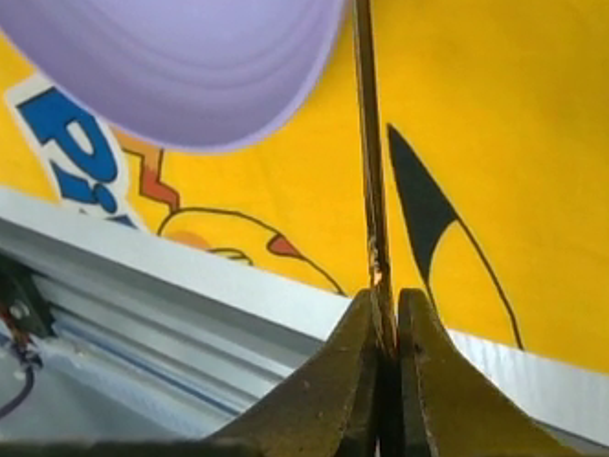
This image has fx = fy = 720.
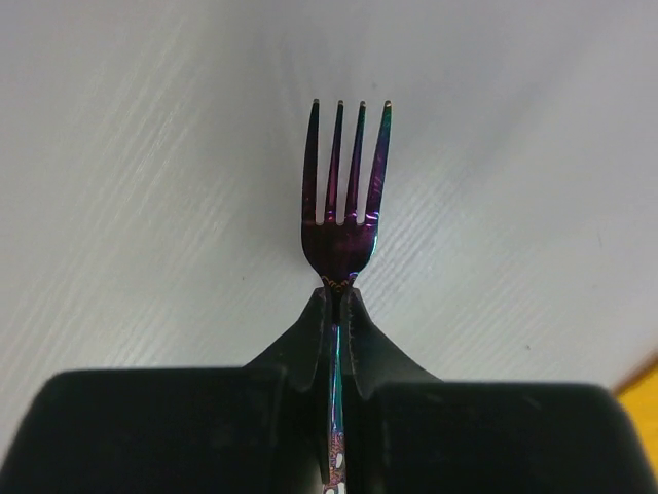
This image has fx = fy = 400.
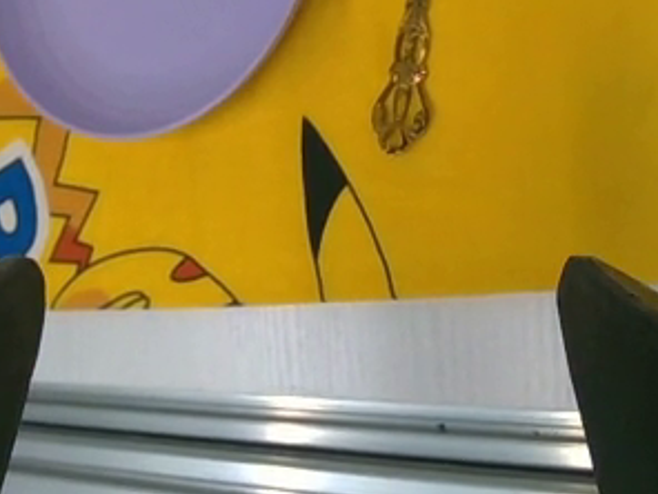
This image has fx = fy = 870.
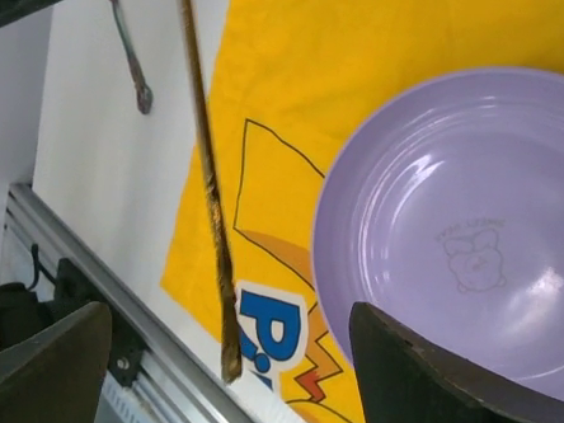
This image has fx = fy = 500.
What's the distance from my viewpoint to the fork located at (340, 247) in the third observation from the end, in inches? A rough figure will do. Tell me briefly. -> I'd estimate 5 in.
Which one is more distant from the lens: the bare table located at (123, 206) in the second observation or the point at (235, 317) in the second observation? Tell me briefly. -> The point at (235, 317) in the second observation, by depth.
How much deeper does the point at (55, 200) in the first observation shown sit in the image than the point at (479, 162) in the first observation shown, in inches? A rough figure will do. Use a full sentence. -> The point at (55, 200) in the first observation shown sits 8 in further back.
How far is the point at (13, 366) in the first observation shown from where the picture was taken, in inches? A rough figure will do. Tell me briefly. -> 26 in or so.
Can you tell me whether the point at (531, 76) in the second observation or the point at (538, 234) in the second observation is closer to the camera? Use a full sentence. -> The nearer one is the point at (531, 76) in the second observation.
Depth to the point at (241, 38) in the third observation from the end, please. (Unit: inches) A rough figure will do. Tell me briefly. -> Close to 5 in.
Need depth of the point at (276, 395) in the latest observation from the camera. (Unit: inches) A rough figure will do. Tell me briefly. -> Approximately 16 in.
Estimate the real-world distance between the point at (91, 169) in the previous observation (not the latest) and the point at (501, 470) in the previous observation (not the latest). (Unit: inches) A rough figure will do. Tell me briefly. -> Roughly 9 in.
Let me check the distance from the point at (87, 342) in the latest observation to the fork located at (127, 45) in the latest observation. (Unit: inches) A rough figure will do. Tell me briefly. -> I get 18 in.
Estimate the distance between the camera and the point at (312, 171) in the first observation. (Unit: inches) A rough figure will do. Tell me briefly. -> 10 in.
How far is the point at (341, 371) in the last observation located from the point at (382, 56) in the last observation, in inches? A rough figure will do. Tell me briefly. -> Somewhere around 8 in.
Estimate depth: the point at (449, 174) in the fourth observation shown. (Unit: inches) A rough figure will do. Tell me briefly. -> 12 in, roughly.
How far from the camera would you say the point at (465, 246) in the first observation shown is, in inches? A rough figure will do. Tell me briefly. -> Somewhere near 9 in.
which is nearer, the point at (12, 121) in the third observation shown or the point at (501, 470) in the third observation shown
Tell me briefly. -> the point at (501, 470) in the third observation shown
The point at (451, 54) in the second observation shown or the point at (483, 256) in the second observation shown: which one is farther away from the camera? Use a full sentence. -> My answer is the point at (483, 256) in the second observation shown.
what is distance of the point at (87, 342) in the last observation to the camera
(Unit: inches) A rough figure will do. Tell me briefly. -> I'd say 5 in.
